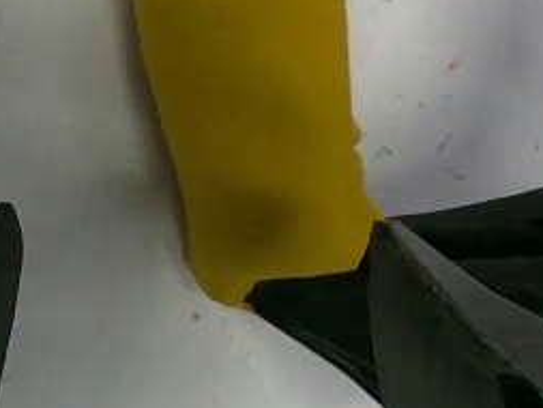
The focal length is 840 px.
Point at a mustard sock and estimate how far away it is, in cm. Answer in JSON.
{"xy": [241, 37], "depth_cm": 16.9}
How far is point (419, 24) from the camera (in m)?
0.255
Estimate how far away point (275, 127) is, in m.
0.181
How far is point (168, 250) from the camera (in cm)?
21.4
